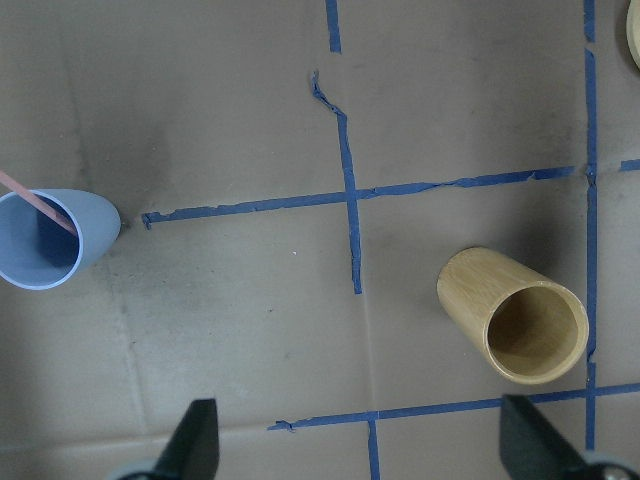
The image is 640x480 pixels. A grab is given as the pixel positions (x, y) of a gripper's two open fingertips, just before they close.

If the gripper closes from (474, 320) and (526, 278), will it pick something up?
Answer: No

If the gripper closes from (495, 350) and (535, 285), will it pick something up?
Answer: No

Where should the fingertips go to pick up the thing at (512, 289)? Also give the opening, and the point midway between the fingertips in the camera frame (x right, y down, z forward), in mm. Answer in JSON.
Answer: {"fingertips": [[480, 359], [560, 278]], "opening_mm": 90, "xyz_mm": [155, 67, 370]}

